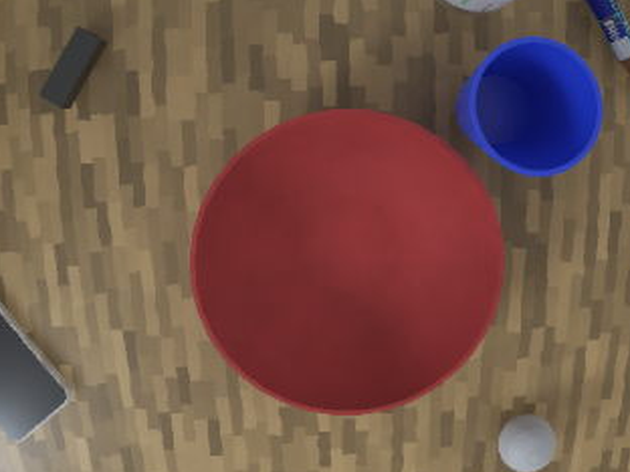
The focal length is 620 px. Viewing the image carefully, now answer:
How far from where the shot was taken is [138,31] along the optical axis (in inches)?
14.18

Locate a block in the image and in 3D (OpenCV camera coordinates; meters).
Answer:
(73, 67), at (-0.145, -0.105, 0.349)

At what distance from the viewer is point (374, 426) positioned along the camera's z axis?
40.3cm

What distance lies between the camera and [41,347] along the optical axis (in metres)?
0.40

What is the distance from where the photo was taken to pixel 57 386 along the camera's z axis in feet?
1.29

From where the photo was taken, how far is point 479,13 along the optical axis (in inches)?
13.64

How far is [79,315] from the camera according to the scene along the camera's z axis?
0.39 meters

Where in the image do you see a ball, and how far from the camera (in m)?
(528,442), 0.365 m

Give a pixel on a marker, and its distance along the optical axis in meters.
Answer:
(612,23), 0.338 meters

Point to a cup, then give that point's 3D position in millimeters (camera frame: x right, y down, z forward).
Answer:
(532, 107), at (130, -81, 357)

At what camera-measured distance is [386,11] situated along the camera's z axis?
1.170 ft

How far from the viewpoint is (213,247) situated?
348 millimetres

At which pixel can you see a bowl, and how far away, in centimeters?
[346,261], 37.9 centimeters
